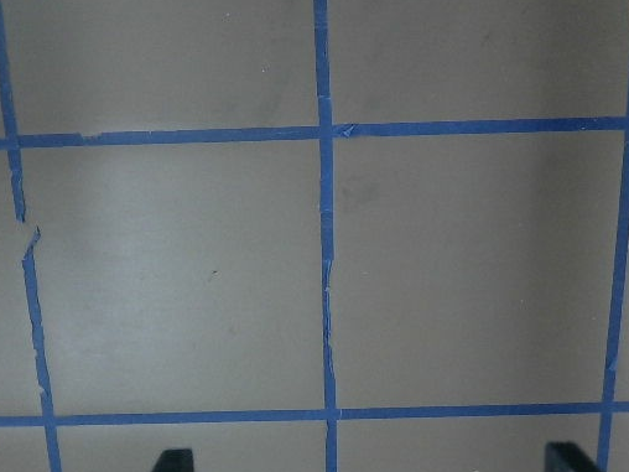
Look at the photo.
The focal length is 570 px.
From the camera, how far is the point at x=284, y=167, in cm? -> 45.4 cm from the camera.
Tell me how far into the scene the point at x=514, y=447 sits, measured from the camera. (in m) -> The point at x=514, y=447 sits about 0.498 m away.
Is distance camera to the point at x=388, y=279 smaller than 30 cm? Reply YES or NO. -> NO.
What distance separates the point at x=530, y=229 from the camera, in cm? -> About 46.0 cm from the camera.
